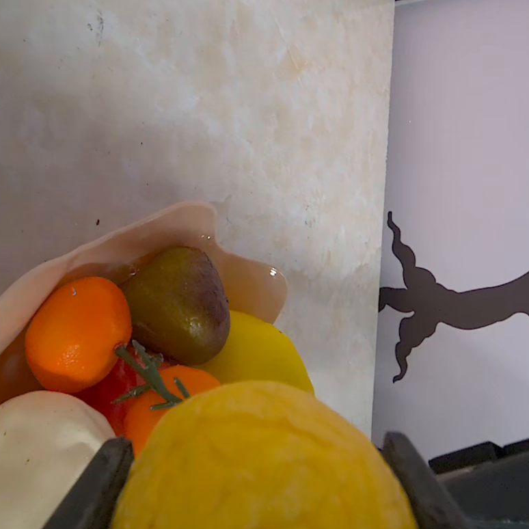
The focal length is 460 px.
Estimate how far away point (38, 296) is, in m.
0.168
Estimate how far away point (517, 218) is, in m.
0.673
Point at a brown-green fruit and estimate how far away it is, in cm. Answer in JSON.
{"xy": [175, 296], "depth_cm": 20.9}
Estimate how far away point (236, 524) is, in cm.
6.7
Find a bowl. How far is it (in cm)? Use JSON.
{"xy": [171, 228], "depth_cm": 21.8}
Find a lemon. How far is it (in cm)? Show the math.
Position in the image: (262, 527)
Edge pixels: (117, 507), (409, 507)
Apparent span = 409 - 117 = 292 px
True span ≈ 4.6 cm
Distance from the camera = focal length × true span / apparent span = 460 × 4.6 / 292 = 7.2 cm
